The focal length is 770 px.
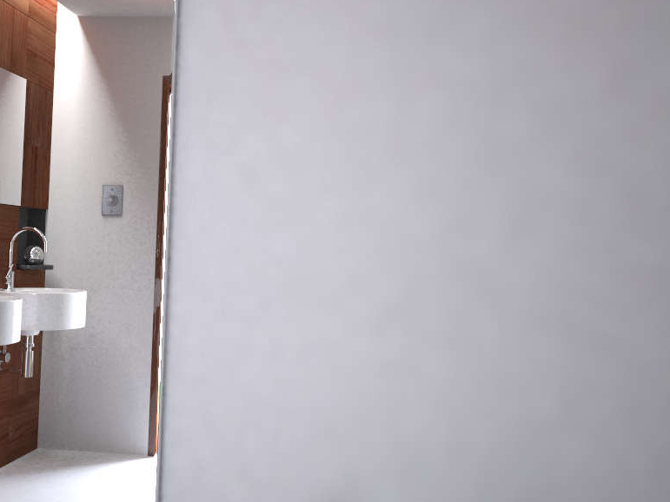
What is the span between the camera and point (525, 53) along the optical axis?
1.43 m

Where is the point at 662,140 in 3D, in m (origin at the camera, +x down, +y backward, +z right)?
(-0.20, -1.41, 0.59)

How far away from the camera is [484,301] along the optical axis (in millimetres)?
1436

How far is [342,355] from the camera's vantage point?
146 centimetres

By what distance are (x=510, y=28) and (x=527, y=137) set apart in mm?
208

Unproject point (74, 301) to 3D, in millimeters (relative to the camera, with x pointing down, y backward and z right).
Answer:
(98, -1481, -505)

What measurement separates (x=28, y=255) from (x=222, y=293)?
0.39 m

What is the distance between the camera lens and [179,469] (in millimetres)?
1484

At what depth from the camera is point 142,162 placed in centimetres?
147

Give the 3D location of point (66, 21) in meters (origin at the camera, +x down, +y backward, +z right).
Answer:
(-0.45, -1.49, -0.53)

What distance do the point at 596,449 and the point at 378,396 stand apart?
0.40 metres

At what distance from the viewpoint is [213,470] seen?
4.85 ft

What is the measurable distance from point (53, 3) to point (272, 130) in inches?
19.9

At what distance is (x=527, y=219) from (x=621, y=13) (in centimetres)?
41

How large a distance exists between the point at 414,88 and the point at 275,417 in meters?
0.68

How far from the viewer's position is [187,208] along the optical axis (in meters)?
1.49

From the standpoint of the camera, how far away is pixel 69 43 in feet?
4.87

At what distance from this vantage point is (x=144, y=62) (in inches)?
57.9
